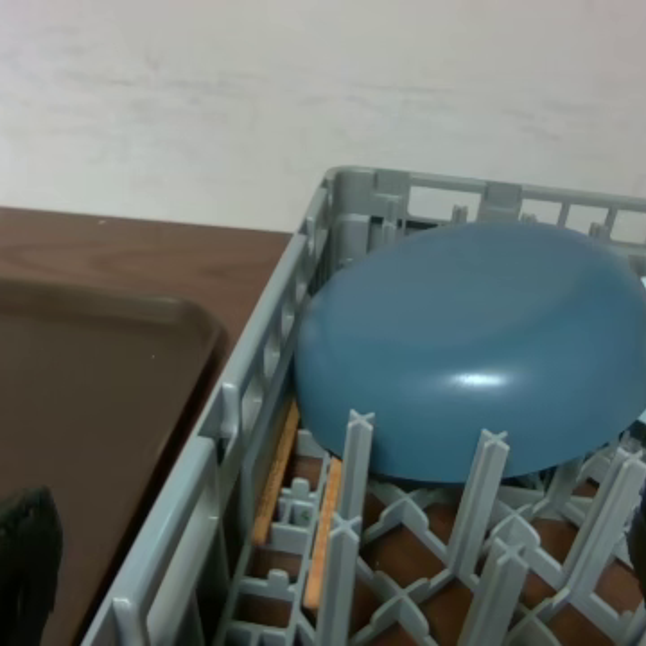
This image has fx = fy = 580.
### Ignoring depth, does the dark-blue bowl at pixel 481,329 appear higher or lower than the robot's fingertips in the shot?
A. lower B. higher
B. higher

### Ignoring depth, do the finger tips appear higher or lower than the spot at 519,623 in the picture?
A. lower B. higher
B. higher

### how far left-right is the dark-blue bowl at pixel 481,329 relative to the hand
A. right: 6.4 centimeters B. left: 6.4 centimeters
A. right: 6.4 centimeters

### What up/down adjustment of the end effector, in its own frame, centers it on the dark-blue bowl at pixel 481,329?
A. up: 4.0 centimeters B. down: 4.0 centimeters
B. down: 4.0 centimeters

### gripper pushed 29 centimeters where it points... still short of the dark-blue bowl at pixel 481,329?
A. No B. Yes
A. No

